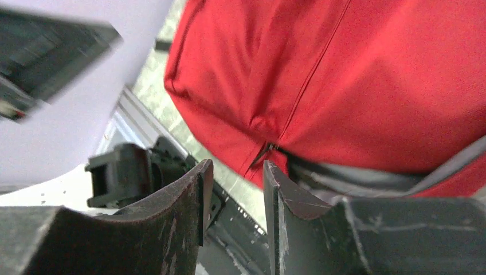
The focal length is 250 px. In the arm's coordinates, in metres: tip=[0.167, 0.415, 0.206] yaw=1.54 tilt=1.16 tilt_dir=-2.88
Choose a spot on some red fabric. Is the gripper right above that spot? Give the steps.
Red fabric: at (344, 75)
Where the gripper would land: (325, 176)
Error right in the picture: about 0.044 m
Error up in the picture: about 0.088 m
Picture right, in the arm's axes = (cos(yaw), sin(yaw)) = (cos(1.54), sin(1.54)) = (0.031, 1.000)
Picture up, in the arm's axes = (-sin(yaw), cos(yaw)) = (-1.000, 0.031)
Move = error right * picture right + error up * picture up = 0.044 * (0.031, 1.000) + 0.088 * (-1.000, 0.031) = (-0.087, 0.047) m
New position = tip + move = (0.167, 0.415) + (-0.087, 0.047) = (0.080, 0.462) m
Length of the move = sqrt((-0.087)^2 + 0.047^2) = 0.099 m
Lined up (within 0.02 m)? 0.099 >= 0.02, so no
